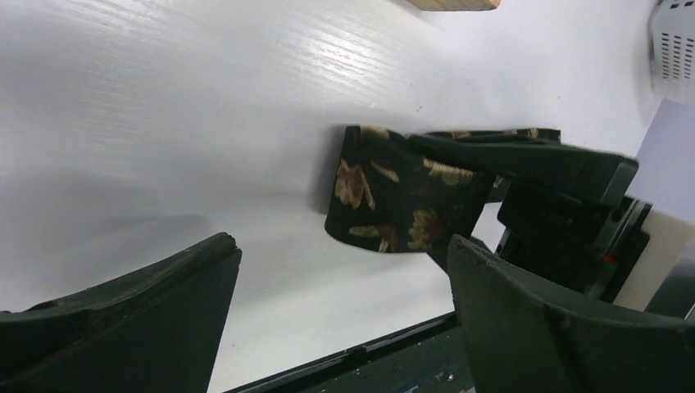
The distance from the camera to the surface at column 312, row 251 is 22.2 centimeters.
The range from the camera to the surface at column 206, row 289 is 11.7 centimeters.
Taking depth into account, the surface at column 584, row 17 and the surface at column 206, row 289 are 40.5 centimeters apart.
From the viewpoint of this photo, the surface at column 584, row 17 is 33.8 centimeters away.
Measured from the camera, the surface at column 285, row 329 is 23.2 centimeters away.
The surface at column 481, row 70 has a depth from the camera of 26.5 centimeters.
